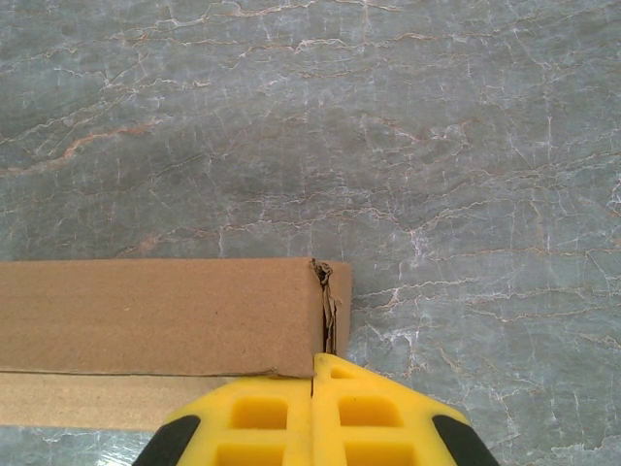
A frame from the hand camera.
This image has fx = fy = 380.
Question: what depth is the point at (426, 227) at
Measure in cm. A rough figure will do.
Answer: 28 cm

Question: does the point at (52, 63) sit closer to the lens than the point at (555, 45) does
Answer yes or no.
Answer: no

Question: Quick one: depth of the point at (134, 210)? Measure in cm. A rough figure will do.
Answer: 31 cm

